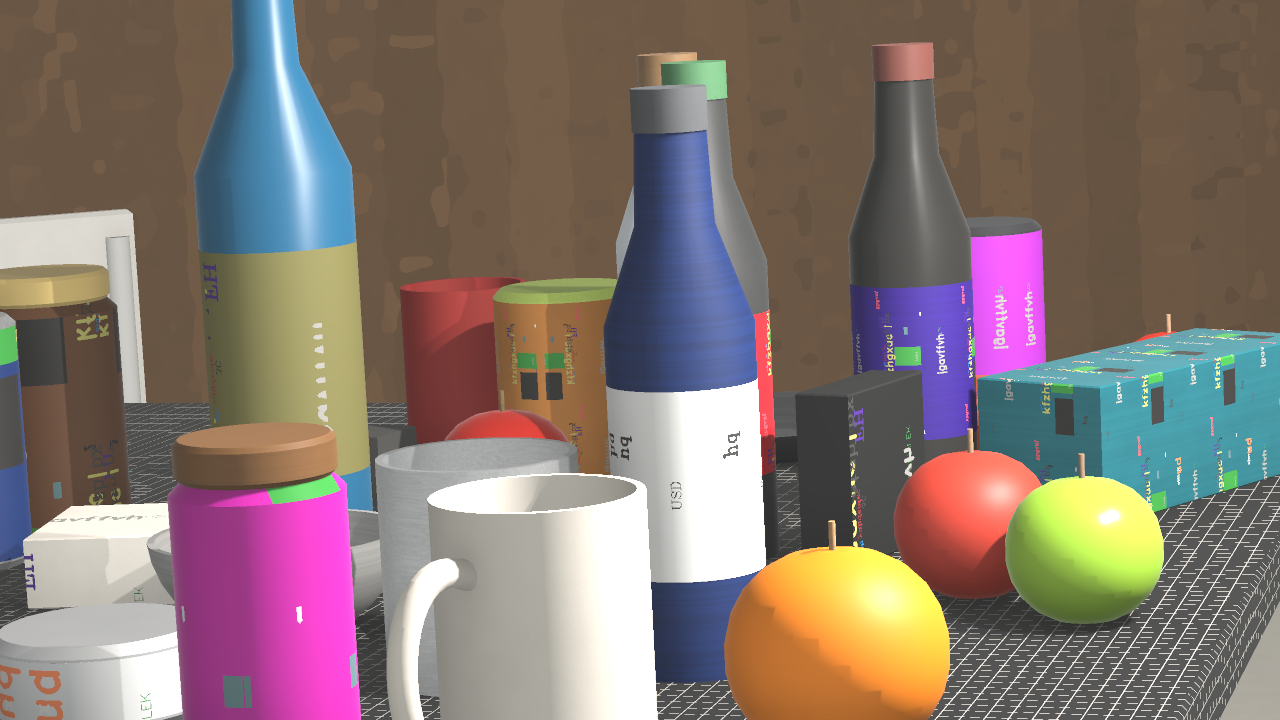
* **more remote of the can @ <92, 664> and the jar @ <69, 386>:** jar
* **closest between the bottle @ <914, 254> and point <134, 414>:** bottle @ <914, 254>
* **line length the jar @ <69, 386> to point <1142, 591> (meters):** 0.58
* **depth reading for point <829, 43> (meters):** 4.78
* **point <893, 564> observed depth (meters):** 1.08
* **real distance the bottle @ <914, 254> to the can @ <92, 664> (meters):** 0.50
